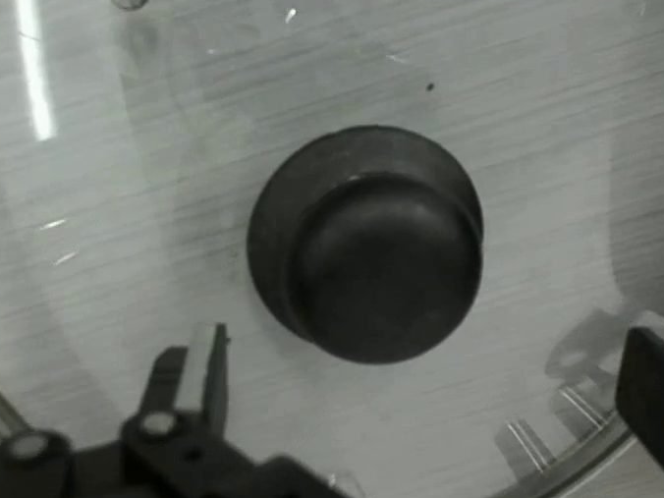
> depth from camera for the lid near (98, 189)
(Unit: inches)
About 8.0 in from the camera.
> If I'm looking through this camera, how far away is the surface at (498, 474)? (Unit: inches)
Roughly 10.2 in.
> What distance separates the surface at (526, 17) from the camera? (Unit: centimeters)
The surface at (526, 17) sits about 20.7 cm away.
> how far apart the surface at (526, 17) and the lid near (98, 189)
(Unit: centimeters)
Best guess: 13.0 cm.
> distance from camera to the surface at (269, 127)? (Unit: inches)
Close to 8.1 in.
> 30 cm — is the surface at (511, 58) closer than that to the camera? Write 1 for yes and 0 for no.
1
